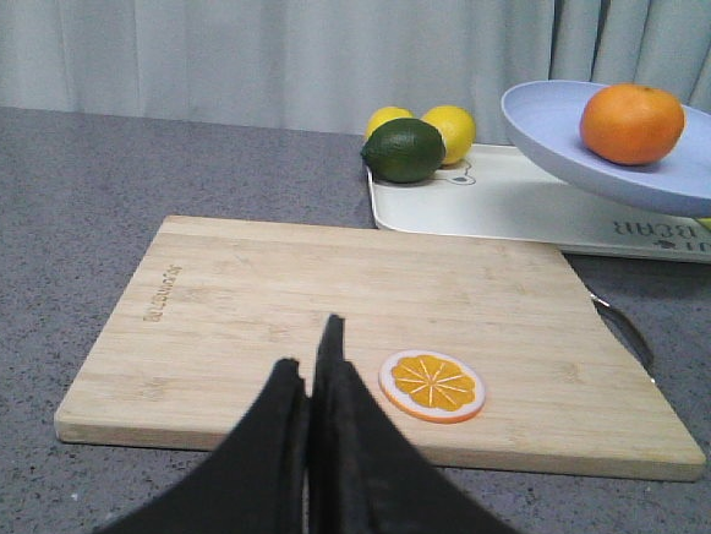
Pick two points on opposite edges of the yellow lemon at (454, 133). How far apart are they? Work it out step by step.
True size: about 6.2 cm
Endpoints: (441, 105), (464, 154)
Apparent size = sqrt((464 - 441)^2 + (154 - 105)^2) = 54 px
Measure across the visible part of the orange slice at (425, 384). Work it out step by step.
True size: about 5.7 cm
Endpoints: (380, 371), (483, 401)
Apparent size = sqrt((483 - 380)^2 + (401 - 371)^2) = 107 px
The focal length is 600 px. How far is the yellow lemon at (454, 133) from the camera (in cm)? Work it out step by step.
Distance = focal length * true size / apparent size = 600 * 6.2 / 54 = 68.9 cm
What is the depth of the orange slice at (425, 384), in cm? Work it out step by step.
Distance = focal length * true size / apparent size = 600 * 5.7 / 107 = 32.0 cm
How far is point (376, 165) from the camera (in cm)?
62.4
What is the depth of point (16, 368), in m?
0.349
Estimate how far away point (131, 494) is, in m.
0.280
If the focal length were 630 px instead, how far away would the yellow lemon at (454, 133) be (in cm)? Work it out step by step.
Distance = focal length * true size / apparent size = 630 * 6.2 / 54 = 72.3 cm
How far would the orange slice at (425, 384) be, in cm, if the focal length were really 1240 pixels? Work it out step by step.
Distance = focal length * true size / apparent size = 1240 * 5.7 / 107 = 66.1 cm
